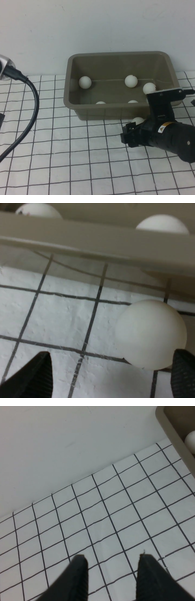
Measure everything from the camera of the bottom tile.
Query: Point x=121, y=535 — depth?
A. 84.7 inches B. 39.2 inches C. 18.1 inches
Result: C.
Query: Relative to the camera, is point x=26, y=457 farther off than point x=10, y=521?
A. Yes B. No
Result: B.
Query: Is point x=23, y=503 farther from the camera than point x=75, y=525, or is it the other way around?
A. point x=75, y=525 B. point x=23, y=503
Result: B.
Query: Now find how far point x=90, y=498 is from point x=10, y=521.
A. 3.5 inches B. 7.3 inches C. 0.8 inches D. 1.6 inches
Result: B.
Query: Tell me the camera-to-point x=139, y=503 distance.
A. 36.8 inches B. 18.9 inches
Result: B.
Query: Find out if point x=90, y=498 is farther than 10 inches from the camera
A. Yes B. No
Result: A.
